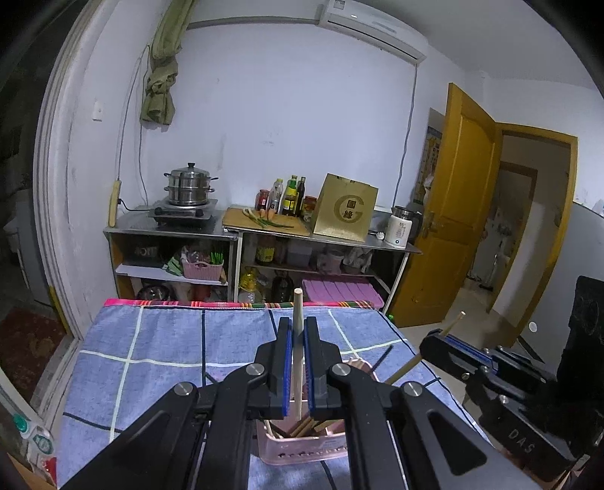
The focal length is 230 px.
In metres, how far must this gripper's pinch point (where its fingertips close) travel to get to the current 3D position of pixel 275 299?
1.533

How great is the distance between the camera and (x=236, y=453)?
0.145 feet

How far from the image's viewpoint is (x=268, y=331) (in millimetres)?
502

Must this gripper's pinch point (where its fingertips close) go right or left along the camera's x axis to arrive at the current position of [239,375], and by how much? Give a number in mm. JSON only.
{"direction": "left", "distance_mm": 21}

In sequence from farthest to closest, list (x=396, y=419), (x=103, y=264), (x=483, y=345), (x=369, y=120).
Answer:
(x=483, y=345) → (x=369, y=120) → (x=103, y=264) → (x=396, y=419)

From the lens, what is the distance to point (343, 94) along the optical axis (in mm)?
1250

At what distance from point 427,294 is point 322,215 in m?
1.164

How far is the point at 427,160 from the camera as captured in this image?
154.3 centimetres

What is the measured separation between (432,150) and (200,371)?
81.04 inches

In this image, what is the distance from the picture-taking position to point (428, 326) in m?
1.853

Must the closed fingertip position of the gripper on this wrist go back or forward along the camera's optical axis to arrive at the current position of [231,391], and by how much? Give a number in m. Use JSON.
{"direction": "back", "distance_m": 0.063}

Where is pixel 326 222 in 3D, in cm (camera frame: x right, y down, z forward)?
(14.0, -21.6, 118.7)

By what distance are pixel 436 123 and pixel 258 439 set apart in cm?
219.0

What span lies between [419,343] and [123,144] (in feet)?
7.924

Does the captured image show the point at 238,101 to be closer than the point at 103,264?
No

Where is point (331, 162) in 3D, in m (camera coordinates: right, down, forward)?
(0.217, -0.688, 1.457)

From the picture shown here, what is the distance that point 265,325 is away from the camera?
516 mm

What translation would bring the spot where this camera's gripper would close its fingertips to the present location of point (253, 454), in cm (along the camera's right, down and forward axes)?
(-6.7, 24.4, 11.8)

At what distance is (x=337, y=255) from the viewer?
1.619m

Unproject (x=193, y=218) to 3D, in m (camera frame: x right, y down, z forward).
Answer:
(-0.502, -0.217, 1.012)

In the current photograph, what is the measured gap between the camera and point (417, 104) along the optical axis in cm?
132.1

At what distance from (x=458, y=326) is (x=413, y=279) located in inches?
41.92

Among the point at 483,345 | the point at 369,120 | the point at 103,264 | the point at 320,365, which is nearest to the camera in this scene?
the point at 320,365

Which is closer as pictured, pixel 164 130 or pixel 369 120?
pixel 164 130

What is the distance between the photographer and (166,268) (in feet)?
3.731

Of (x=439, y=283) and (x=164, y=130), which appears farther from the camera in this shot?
(x=439, y=283)

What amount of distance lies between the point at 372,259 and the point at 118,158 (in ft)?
5.949
